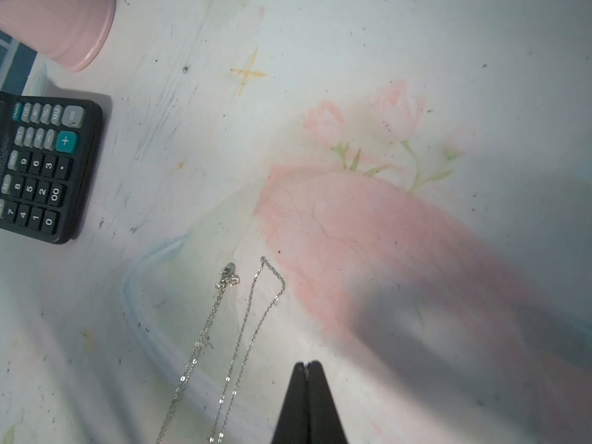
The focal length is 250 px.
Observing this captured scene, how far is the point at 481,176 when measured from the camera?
10.5 cm

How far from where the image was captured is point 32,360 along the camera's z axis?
0.220 m

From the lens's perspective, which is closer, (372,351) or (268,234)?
(372,351)

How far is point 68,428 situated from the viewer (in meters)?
0.188

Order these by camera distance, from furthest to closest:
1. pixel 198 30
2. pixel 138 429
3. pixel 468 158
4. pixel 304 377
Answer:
pixel 198 30 > pixel 138 429 > pixel 468 158 > pixel 304 377

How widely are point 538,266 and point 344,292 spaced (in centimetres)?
7.6

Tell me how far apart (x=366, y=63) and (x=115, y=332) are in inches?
9.20

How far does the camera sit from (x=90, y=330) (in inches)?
7.64

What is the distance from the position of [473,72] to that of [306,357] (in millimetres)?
147

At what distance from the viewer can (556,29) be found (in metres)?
0.103

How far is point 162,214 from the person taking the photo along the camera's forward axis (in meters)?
0.181

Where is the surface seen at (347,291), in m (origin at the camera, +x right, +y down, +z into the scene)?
(0.025, 0.032, 0.120)

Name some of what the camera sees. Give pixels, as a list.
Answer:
- necklace [227, 273]

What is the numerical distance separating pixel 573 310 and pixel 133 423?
24.0cm

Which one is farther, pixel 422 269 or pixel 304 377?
pixel 422 269

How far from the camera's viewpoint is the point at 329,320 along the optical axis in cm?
12.1

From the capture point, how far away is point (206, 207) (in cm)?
16.5

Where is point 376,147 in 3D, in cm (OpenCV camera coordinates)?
(4.0, -3.5, 12.5)
